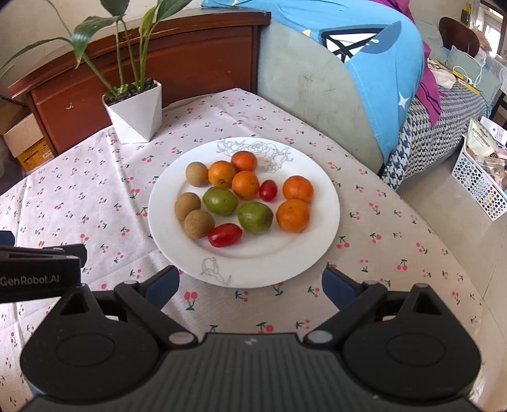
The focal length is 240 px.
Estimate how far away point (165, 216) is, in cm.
23.3
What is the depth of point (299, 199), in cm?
23.6
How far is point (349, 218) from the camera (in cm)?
25.0
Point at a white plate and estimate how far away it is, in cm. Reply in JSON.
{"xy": [320, 241], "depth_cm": 21.6}
